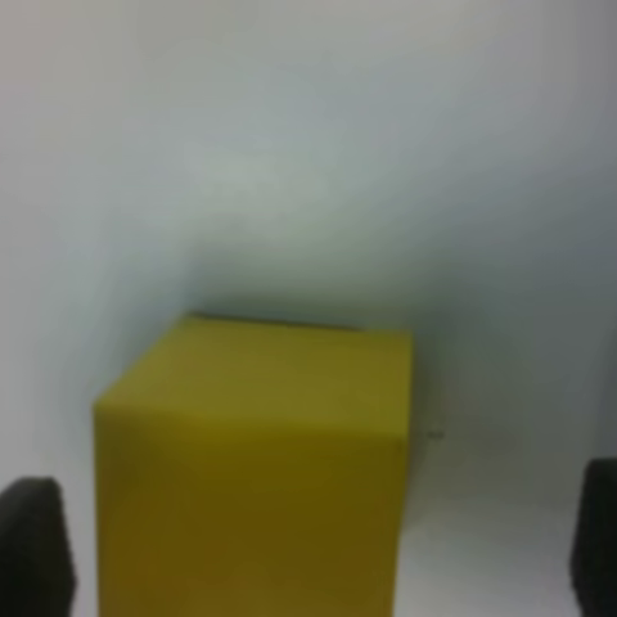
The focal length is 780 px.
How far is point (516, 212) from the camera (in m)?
0.116
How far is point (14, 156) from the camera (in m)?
0.124
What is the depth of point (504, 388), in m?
0.124
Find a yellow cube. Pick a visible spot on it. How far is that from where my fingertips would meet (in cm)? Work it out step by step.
Where the fingertips would meet: at (305, 504), depth: about 12.0 cm
Yellow cube: at (262, 464), depth: about 9.5 cm
Ahead = object depth - fingertip depth = 9.5 - 12.0 = -2.5 cm
Right of the fingertips: about -0.6 cm
Down from the fingertips: about -1.1 cm
Straight-line distance = sqrt(ahead^2 + right^2 + down^2) = sqrt((-2.5)^2 + (-0.6)^2 + (-1.1)^2) = 2.8 cm
